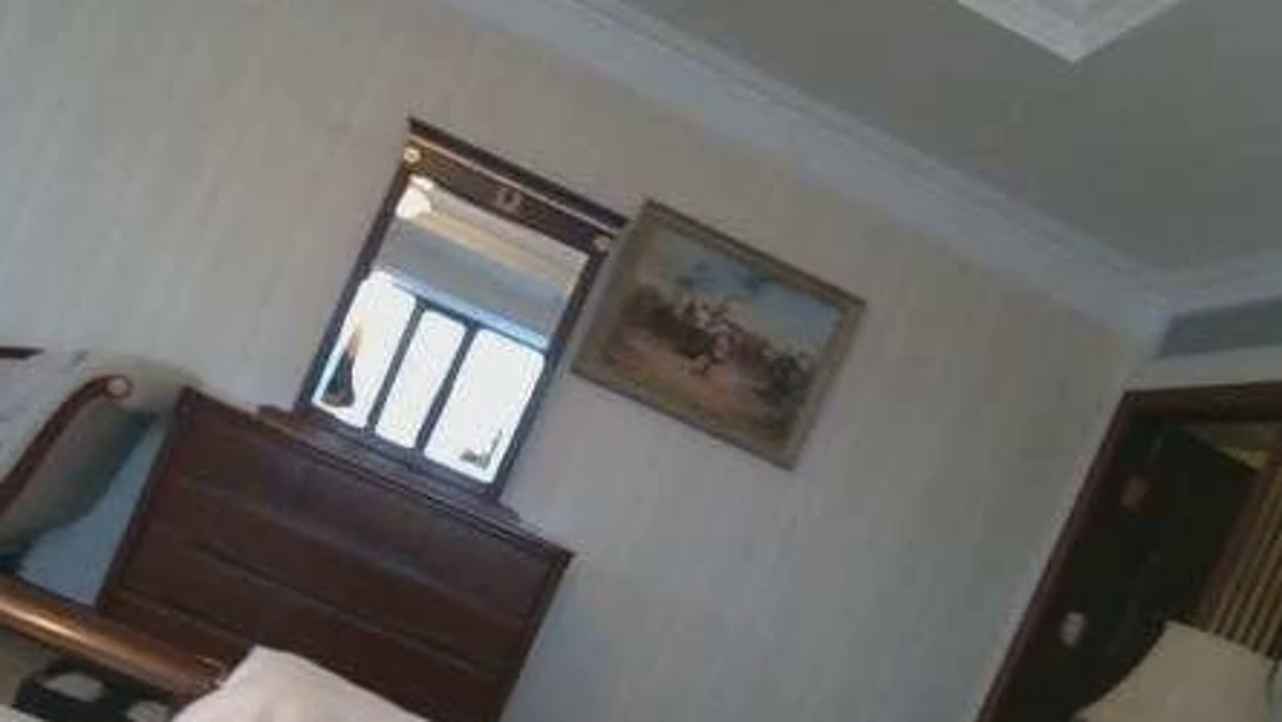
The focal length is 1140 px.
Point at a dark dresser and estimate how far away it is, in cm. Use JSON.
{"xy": [333, 564], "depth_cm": 316.1}
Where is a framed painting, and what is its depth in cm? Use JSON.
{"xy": [720, 333], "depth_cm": 370.6}
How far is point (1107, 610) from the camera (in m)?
3.732
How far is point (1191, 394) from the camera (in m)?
3.486
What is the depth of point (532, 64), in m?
3.590
